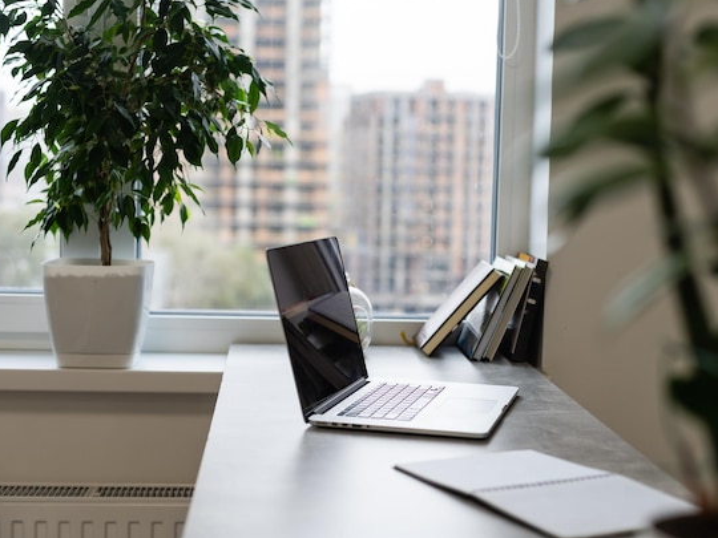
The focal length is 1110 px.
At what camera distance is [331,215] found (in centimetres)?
272

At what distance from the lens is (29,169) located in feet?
7.65

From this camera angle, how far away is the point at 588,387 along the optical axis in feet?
8.22

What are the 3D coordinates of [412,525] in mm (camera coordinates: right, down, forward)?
(59, 282, 1218)

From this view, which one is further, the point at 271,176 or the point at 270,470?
the point at 271,176

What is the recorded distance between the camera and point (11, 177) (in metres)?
2.63

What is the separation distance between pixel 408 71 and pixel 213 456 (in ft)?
4.70

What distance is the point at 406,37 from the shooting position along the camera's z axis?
270 cm

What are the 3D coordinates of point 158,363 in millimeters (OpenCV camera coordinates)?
(-453, 214, 2520)

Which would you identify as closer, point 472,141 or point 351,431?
point 351,431

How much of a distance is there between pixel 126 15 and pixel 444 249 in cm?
96

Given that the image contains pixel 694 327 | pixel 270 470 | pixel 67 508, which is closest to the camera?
pixel 694 327

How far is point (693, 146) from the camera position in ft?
1.92

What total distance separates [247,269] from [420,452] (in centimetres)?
121

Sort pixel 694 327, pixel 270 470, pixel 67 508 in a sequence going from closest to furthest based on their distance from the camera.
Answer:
pixel 694 327 < pixel 270 470 < pixel 67 508

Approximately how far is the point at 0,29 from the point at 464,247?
118 cm

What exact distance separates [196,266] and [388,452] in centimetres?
122

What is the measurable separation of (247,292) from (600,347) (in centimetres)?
84

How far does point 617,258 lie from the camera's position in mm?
2476

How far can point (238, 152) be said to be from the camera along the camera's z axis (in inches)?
92.5

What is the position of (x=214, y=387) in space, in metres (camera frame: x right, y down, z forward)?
(-0.32, 0.26, 2.43)

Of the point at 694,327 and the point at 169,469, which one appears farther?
the point at 169,469

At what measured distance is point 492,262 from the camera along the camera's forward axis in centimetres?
272
